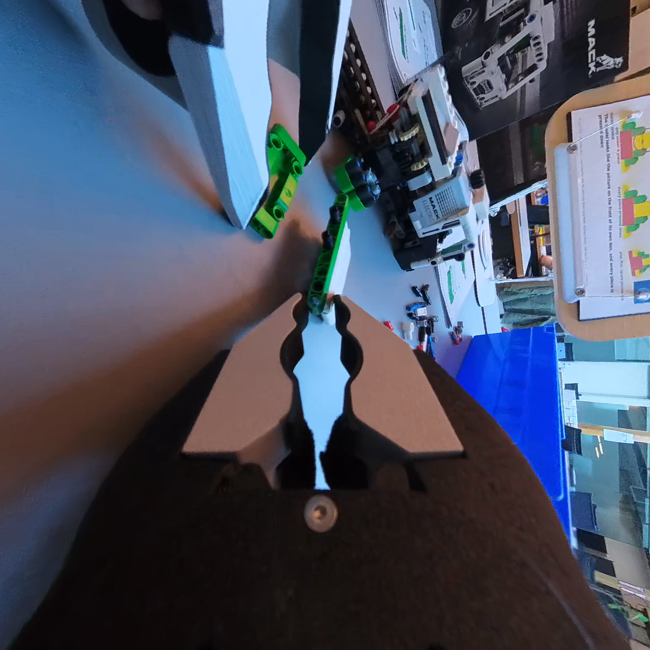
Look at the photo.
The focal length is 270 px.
> In this picture, how far from the camera is pixel (5, 630)? Answer in millimetres.
68
> In this picture, how far from the camera is pixel (57, 276)? Answer in millimetres.
79
> In this picture, how far from the camera is pixel (476, 621)? Answer in millimetres.
38
> In this picture, how far from the camera is pixel (345, 80)? Answer in millimetres.
176
> In this picture, how far from the camera is pixel (236, 512)? Answer in millimetres.
50
> In this picture, how far from the camera is pixel (497, 412)? Answer in millimetres.
282
